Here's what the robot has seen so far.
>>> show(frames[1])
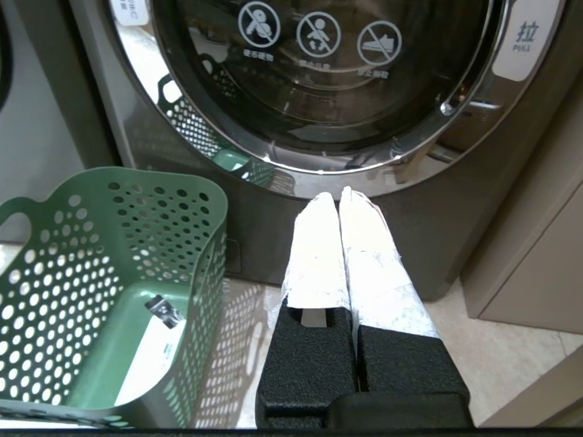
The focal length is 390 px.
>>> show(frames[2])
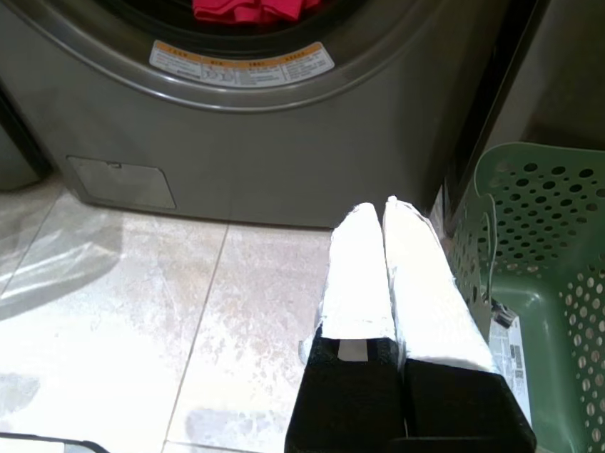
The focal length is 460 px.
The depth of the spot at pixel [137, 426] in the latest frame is 69.2 cm.
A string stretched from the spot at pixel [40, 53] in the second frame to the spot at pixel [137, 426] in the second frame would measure 52.7 cm.
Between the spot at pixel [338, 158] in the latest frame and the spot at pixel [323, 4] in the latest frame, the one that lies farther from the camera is the spot at pixel [338, 158] in the latest frame.
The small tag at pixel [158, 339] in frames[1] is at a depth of 79.2 cm.
